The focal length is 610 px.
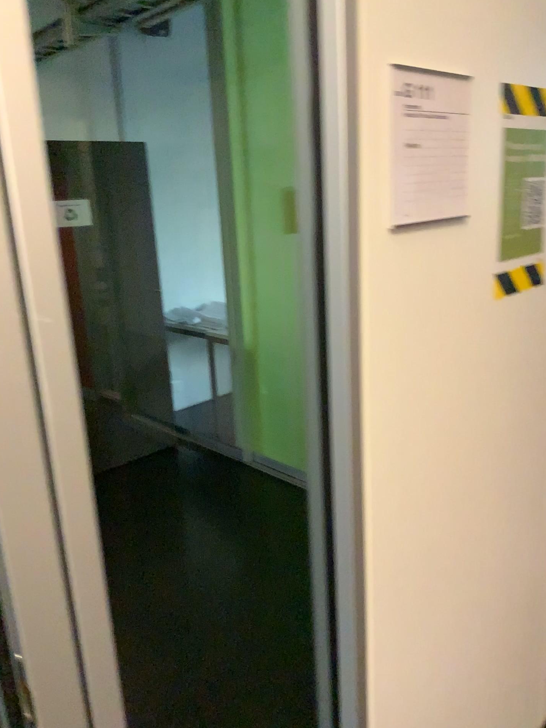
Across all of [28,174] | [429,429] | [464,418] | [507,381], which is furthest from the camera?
[507,381]

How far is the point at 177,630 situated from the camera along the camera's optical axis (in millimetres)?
2292

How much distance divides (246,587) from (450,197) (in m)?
2.00

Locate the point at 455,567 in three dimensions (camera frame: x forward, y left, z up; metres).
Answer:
(1.20, -0.36, -0.40)

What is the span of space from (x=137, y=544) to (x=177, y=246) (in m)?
2.34

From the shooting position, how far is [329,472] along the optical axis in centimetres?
95

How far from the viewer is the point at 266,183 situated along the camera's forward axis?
3.15m

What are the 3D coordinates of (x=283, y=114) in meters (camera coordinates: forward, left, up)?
(2.94, -0.05, 1.21)

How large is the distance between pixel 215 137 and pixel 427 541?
2.77 metres

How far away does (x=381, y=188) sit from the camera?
85 centimetres

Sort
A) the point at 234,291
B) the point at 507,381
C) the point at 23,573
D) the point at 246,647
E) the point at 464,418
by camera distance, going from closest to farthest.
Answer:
the point at 23,573 → the point at 464,418 → the point at 507,381 → the point at 246,647 → the point at 234,291

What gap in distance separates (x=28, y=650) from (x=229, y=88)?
308 centimetres

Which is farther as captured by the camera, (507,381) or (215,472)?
(215,472)

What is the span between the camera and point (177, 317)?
4.45m

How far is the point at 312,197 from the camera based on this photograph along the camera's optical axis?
2.82 feet

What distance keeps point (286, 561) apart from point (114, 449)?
148 cm

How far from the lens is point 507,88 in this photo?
1.05 metres

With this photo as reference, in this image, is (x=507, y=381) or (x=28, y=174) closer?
(x=28, y=174)

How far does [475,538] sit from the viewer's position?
4.08ft

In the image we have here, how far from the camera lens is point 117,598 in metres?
2.48

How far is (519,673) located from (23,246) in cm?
157

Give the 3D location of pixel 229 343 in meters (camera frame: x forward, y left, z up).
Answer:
(3.55, 0.25, 0.12)
